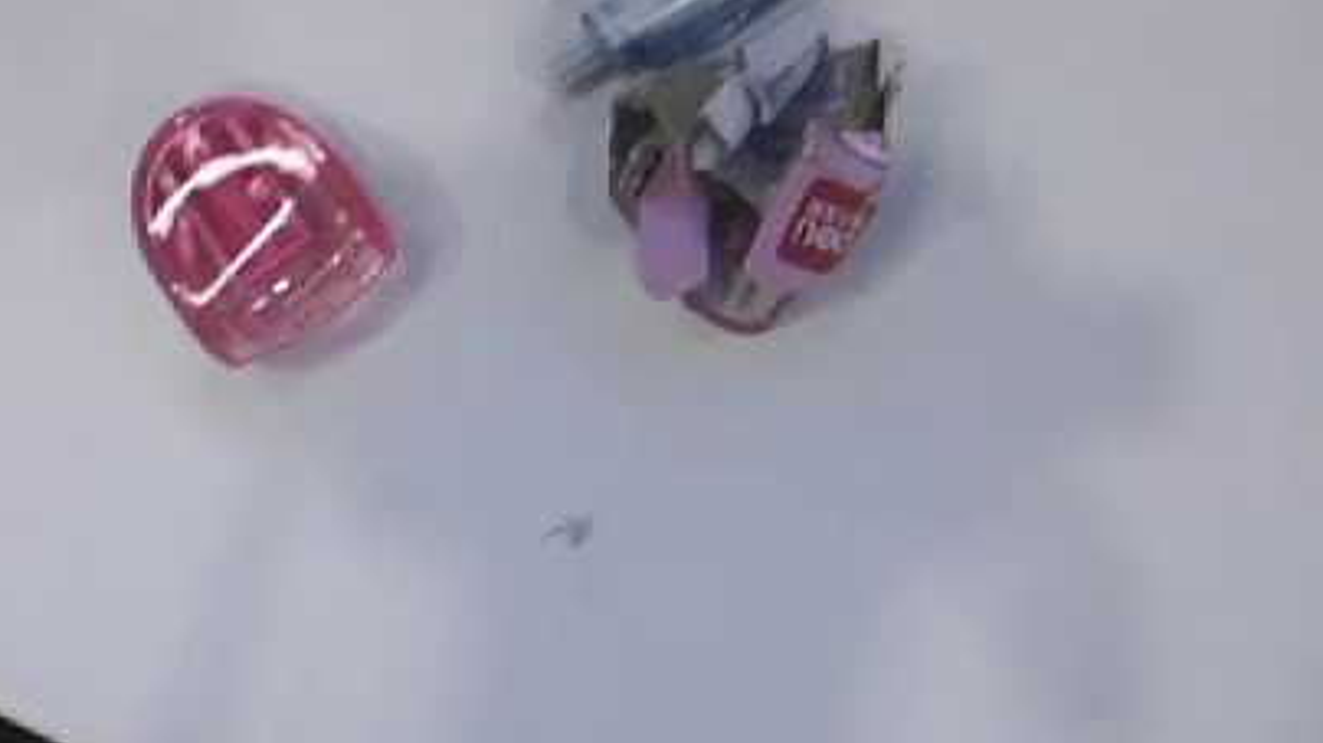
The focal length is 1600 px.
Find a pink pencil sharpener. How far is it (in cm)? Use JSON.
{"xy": [260, 220], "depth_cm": 26.6}
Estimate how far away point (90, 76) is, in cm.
28.7
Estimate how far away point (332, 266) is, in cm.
26.8
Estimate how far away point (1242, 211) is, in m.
0.271
